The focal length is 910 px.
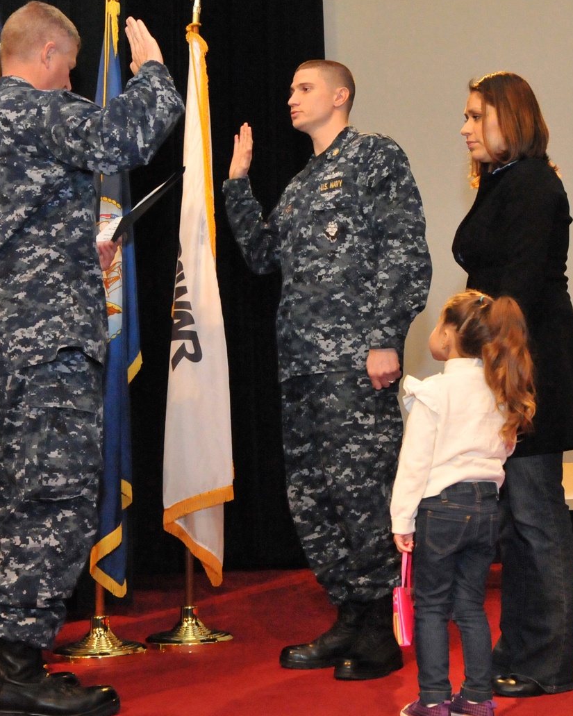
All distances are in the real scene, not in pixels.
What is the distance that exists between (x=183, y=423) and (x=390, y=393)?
886 mm

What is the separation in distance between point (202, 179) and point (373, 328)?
1082mm

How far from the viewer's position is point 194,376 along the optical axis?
330 centimetres

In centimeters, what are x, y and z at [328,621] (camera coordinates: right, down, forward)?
(16, 100, 343)

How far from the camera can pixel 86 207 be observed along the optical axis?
2349 millimetres

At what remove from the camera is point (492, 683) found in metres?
2.36

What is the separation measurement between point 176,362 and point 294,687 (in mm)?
1293

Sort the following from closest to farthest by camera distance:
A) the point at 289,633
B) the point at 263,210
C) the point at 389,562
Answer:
the point at 389,562
the point at 289,633
the point at 263,210

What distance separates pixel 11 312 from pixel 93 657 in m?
1.29

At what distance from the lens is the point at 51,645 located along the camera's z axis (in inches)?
86.8

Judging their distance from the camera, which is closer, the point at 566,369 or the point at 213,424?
the point at 566,369

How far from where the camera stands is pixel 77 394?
222 cm

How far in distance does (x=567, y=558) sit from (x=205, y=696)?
102 cm

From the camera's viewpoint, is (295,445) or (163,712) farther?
(295,445)

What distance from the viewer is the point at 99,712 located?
2.20 m

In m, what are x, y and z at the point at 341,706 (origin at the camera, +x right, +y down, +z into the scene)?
(0.14, 0.87, 2.26)

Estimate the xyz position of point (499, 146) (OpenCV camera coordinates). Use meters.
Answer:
(0.58, -0.57, 2.46)

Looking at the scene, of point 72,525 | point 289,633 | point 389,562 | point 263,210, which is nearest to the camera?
point 72,525

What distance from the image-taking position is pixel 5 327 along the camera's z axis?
2.22m

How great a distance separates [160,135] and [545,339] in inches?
44.2

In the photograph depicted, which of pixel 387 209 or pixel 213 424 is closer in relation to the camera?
pixel 387 209

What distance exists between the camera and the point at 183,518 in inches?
130

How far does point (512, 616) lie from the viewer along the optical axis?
7.89 ft
